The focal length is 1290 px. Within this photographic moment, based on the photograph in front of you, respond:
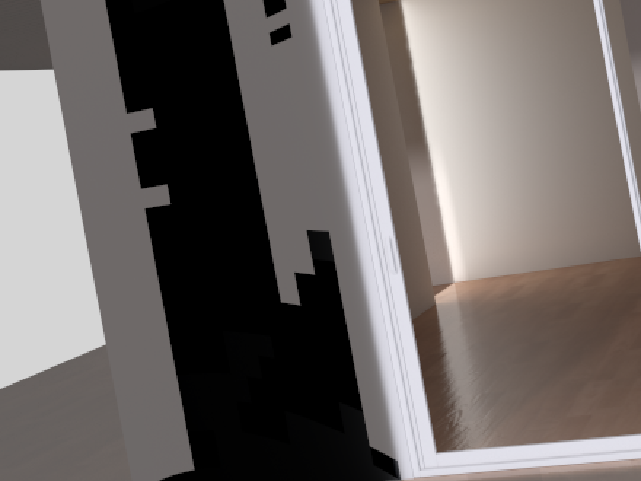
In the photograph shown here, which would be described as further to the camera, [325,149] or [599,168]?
[599,168]

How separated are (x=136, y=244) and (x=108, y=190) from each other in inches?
11.3

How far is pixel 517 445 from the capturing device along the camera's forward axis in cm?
562

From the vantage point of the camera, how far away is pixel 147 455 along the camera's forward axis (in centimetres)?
620

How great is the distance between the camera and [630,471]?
5.42 metres

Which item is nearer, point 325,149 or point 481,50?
point 325,149

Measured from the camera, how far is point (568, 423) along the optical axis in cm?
620

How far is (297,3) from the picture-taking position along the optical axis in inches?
222

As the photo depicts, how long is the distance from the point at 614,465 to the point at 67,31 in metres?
3.14

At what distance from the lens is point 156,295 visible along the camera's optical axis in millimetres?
6071

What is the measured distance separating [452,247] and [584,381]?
17.1ft

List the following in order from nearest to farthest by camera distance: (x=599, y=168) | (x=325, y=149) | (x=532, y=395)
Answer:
(x=325, y=149) < (x=532, y=395) < (x=599, y=168)

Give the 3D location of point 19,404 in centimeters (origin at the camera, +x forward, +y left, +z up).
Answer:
(987, 228, -124)

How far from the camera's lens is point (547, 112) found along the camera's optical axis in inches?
461

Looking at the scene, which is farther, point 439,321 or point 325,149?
point 439,321

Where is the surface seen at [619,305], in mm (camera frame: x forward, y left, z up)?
(9219, -2114, -454)

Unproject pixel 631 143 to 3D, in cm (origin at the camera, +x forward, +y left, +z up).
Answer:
(1149, -276, 86)

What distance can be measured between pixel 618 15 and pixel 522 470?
265 inches

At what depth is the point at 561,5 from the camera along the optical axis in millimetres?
11524

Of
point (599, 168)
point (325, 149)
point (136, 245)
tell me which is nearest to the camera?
point (325, 149)

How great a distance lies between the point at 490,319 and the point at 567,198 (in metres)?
2.50

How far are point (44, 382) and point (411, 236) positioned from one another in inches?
129

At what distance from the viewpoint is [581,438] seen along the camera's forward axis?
19.3ft
